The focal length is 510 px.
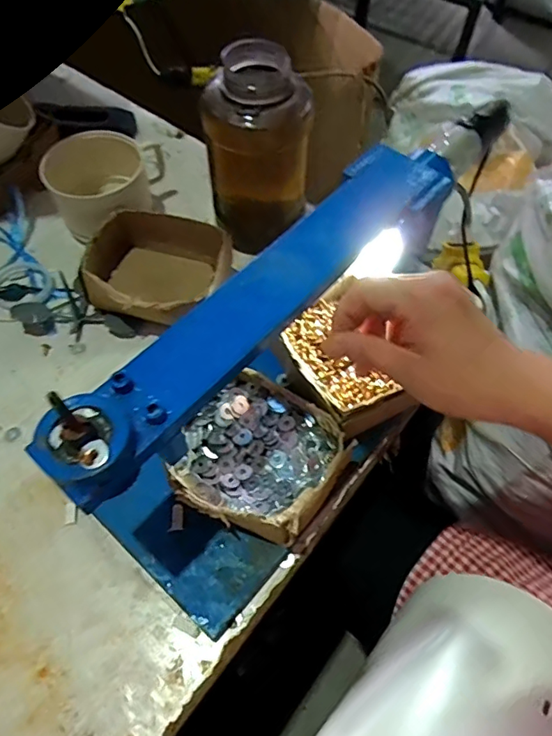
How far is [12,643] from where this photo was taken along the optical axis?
37.8 cm

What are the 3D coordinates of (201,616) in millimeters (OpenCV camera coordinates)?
(-56, 186, 378)

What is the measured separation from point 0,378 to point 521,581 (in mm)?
542

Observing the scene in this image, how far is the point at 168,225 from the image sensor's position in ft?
1.789

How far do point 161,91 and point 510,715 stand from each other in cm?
124.0

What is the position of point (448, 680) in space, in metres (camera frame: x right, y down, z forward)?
(0.108, 0.195, 0.316)

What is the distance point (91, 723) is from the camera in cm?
35.1

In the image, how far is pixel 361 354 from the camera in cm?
32.8

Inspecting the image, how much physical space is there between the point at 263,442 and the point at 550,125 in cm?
104.2

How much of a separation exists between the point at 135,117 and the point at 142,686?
2.233 feet

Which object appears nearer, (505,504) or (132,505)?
(132,505)

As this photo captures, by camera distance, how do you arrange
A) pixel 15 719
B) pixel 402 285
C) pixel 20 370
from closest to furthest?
pixel 402 285 → pixel 15 719 → pixel 20 370

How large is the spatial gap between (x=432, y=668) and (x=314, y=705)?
2.483 feet

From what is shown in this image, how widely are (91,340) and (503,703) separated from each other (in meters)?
0.457

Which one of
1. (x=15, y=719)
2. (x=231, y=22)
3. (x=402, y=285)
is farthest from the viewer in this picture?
(x=231, y=22)

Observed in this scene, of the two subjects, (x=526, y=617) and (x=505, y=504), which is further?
(x=505, y=504)

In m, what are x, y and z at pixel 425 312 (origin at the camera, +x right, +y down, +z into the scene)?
(0.089, -0.033, 0.301)

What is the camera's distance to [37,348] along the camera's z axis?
51.7 centimetres

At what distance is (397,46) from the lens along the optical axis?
2.203 metres

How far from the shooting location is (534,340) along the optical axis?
0.500 metres

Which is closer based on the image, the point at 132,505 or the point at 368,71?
the point at 132,505

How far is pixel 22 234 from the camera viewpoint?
58.9 centimetres

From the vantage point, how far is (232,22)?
3.901 feet
